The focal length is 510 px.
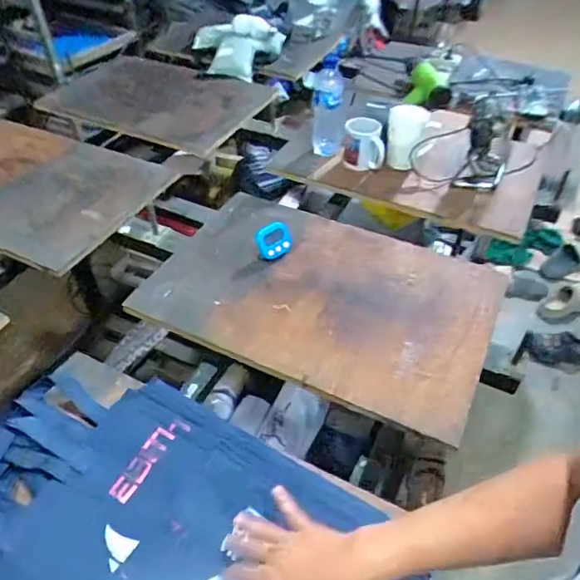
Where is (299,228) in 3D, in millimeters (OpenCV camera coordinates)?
(19, -125, 1024)

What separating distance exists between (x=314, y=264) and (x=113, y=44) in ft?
6.834

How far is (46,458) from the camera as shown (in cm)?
67.1

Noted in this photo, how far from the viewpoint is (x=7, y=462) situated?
663 mm

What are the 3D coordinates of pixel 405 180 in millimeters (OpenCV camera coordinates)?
(279, -265, 1228)

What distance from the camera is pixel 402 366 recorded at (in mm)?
800

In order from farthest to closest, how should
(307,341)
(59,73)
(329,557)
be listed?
(59,73) → (307,341) → (329,557)

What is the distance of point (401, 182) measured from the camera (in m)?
1.224

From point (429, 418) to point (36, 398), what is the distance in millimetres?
578

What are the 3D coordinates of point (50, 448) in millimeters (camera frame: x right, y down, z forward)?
(-320, 211, 676)

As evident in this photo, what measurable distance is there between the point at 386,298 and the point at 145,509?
20.50 inches

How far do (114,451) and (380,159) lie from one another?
0.908m

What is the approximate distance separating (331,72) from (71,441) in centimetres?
102.6

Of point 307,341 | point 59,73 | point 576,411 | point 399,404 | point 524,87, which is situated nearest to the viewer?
point 399,404

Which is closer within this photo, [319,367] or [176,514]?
[176,514]

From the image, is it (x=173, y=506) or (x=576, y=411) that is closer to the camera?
(x=173, y=506)

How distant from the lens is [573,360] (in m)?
2.003

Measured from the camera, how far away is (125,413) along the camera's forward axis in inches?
28.33

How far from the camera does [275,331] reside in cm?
86.0

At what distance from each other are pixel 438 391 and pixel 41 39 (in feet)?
8.050

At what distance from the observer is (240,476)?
0.659 metres

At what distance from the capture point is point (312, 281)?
3.083ft

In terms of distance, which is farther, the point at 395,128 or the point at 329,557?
the point at 395,128
